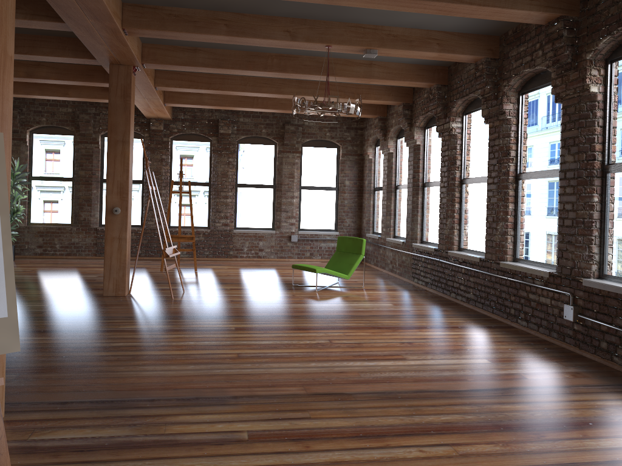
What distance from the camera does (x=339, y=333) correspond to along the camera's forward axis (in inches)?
214

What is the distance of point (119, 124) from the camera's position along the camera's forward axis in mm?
7139

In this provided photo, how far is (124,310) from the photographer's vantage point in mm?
6230

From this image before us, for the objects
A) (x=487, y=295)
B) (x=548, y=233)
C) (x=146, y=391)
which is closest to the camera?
(x=146, y=391)

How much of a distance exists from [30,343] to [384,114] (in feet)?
25.8

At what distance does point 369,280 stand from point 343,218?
130 inches

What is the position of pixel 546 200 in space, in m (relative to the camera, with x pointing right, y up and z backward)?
(2.54, 0.08, -5.80)

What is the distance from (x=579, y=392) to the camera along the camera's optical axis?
3.86m

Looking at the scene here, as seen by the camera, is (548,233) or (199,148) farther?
(199,148)

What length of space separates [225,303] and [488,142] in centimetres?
404

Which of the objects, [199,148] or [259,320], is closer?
[259,320]

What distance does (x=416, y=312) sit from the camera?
6.64 meters

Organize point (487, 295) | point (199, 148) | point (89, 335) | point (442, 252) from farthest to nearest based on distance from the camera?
point (199, 148)
point (442, 252)
point (487, 295)
point (89, 335)

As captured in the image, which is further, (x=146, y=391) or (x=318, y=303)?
(x=318, y=303)

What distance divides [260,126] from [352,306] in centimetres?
637

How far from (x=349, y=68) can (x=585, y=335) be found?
4.62 m

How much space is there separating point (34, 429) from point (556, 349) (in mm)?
4365

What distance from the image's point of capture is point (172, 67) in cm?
735

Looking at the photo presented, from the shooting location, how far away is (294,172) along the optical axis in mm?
12427

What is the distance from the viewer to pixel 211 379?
12.8 ft

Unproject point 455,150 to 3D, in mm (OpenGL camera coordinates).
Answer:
(2105, 847, -7851)

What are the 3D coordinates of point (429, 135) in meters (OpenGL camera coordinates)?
(2.02, 1.25, -9.16)

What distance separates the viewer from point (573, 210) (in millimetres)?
5099
